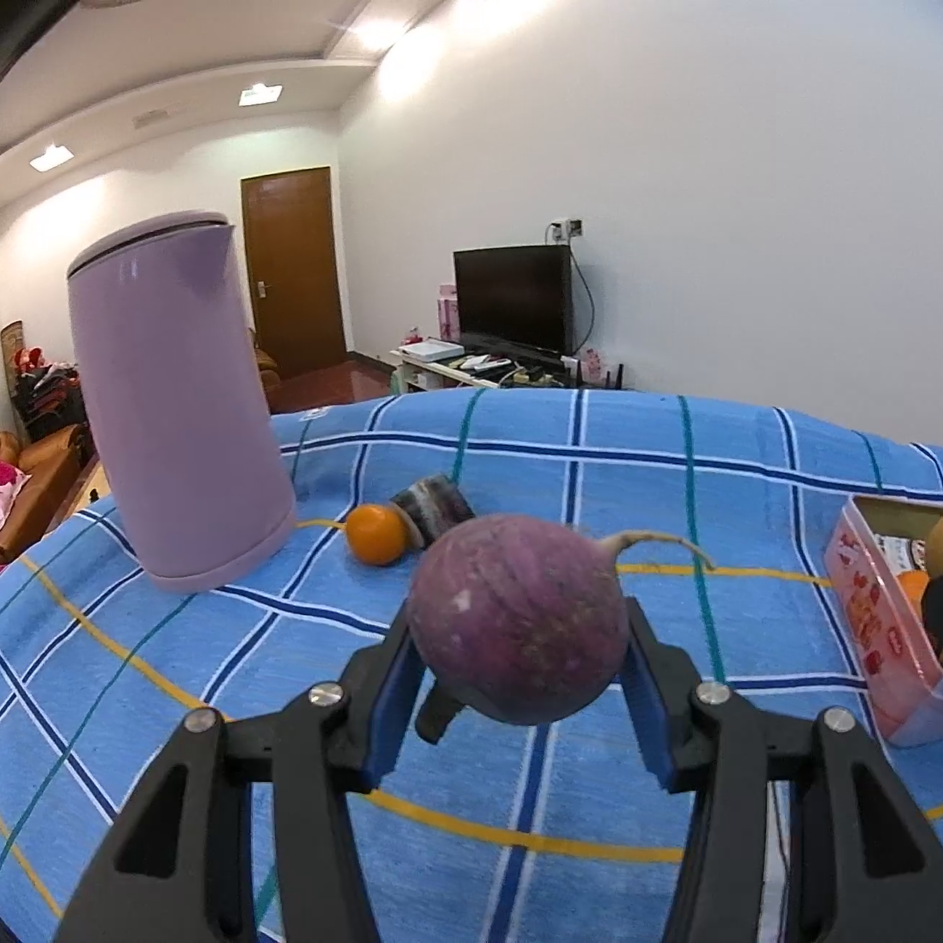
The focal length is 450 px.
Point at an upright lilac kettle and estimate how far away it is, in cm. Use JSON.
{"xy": [178, 407], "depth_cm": 19.3}
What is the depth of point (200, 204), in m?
2.545
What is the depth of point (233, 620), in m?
0.209
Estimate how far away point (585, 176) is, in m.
1.391
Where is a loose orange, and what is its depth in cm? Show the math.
Position in the image: (377, 534)
Endpoints: (367, 504), (388, 566)
Apparent span = sqrt((388 - 367)^2 + (566 - 504)^2) = 65 px
Physical span ≈ 3.8 cm
Distance = focal length * physical span / apparent span = 450 * 3.8 / 65 = 26.3 cm
